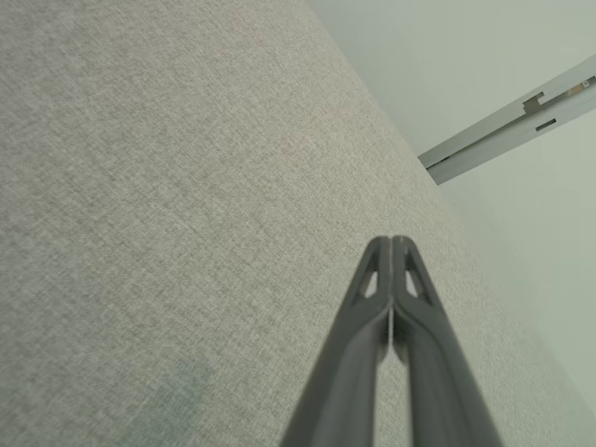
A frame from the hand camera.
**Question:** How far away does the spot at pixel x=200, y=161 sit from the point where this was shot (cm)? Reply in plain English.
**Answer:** Its depth is about 19.6 cm.

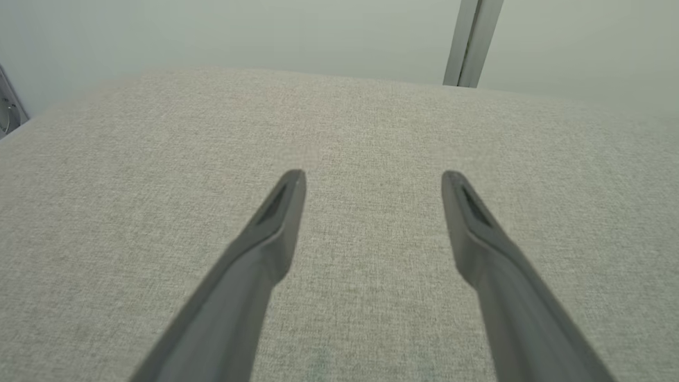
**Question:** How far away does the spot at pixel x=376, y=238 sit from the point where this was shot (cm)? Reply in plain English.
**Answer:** Its depth is about 21.5 cm.

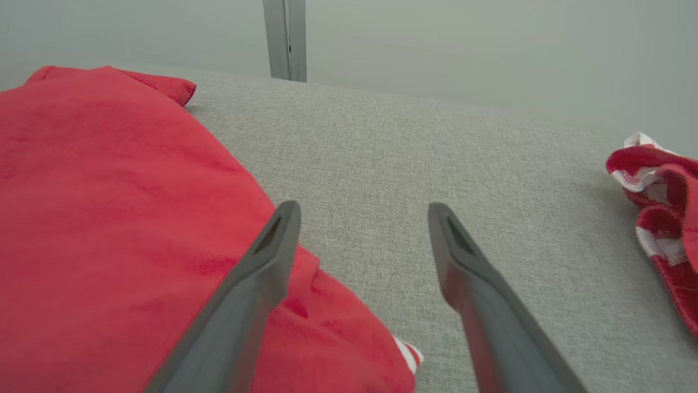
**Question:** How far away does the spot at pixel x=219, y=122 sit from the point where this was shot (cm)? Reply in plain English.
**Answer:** Its depth is about 26.9 cm.

